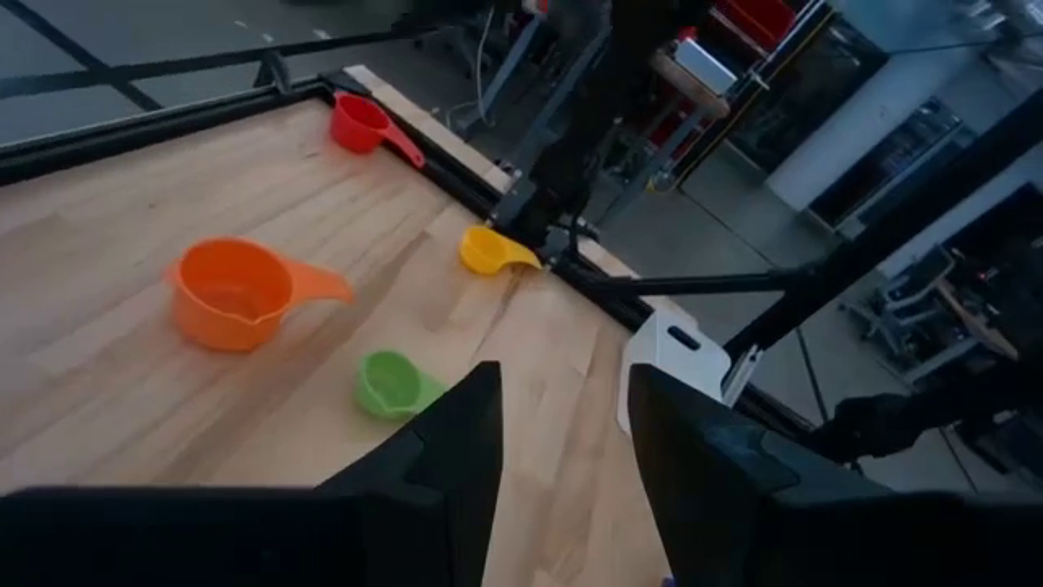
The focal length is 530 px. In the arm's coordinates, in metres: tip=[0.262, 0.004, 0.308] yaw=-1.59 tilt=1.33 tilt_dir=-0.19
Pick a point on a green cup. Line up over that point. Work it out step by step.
Green cup: pixel (396, 390)
Going straight down, the gripper lands: below the picture
Gap right in the picture: about 0.044 m
Gap up in the picture: about 0.252 m
Picture right, in the arm's axes = (cos(yaw), sin(yaw)) = (cos(-1.59), sin(-1.59)) = (-0.019, -1.000)
Picture up, in the arm's axes = (-sin(yaw), cos(yaw)) = (1.000, -0.019)
Move = gap right * picture right + gap up * picture up = 0.044 * (-0.019, -1.000) + 0.252 * (1.000, -0.019) = (0.251, -0.049) m
Target = tip + move = (0.262, 0.004) + (0.251, -0.049) = (0.513, -0.045) m
Distance to move = sqrt(0.251^2 + (-0.049)^2) = 0.256 m
Lined up before moving (within 0.02 m)? 0.256 >= 0.02, so no
